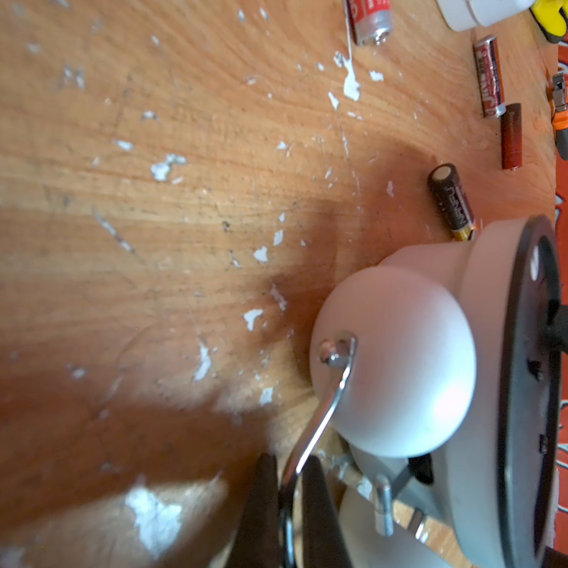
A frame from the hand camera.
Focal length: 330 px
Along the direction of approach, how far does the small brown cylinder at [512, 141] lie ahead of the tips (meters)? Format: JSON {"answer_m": 0.234}
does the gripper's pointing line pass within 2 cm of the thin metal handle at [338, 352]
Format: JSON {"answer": false}
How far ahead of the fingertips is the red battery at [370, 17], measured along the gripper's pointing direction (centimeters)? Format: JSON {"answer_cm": 8.3}
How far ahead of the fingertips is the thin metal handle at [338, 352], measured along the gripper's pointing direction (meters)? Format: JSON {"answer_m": 0.010}
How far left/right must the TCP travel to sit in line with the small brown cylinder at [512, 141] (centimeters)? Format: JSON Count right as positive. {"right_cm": 17.7}
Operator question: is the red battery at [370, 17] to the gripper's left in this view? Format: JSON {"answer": false}
